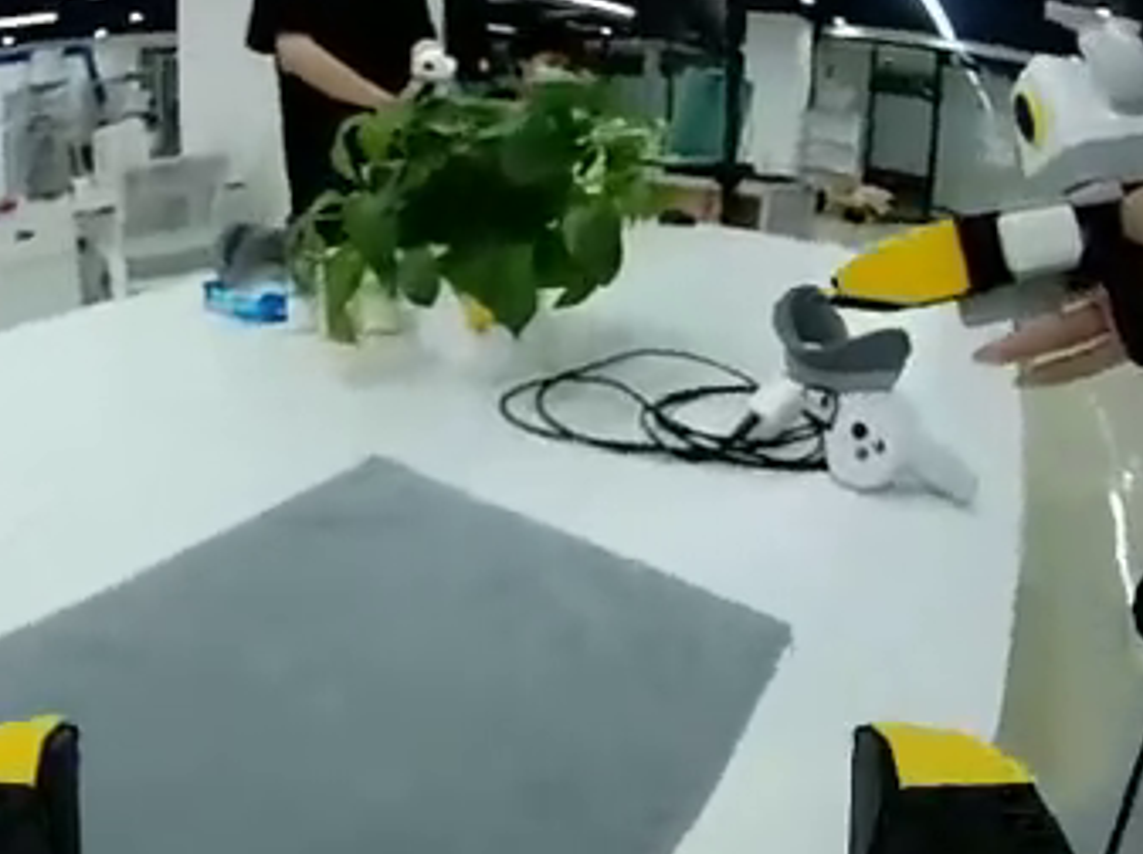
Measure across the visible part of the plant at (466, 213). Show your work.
True span ≈ 38.8 cm
Edge pixels: (294, 233), (654, 192)
Span in pixels = √((654 - 294)² + (233 - 192)²) = 362 px
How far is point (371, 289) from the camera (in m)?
0.815
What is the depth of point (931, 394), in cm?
71.5
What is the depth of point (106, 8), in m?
4.722
